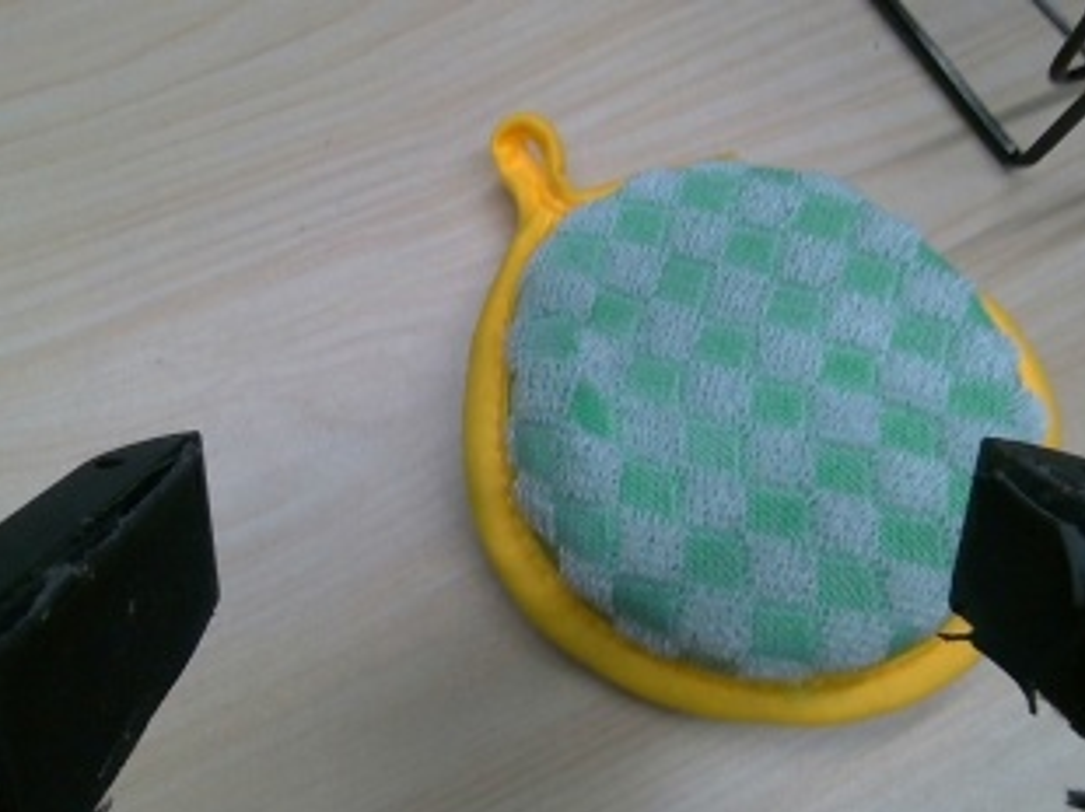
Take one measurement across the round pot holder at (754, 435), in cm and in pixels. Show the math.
Actual span: about 11.3 cm
Edge pixels: (687, 712), (798, 174)
Apparent span = sqrt((798 - 687)^2 + (712 - 174)^2) = 549 px
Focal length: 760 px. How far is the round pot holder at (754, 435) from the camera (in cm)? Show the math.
Distance from the camera = focal length * actual span / apparent span = 760 * 11.3 / 549 = 15.6 cm
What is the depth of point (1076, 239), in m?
0.192
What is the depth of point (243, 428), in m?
0.174
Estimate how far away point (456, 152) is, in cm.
19.9
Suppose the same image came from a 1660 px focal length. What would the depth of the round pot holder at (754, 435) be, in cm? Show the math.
Distance from the camera = focal length * actual span / apparent span = 1660 * 11.3 / 549 = 34.2 cm
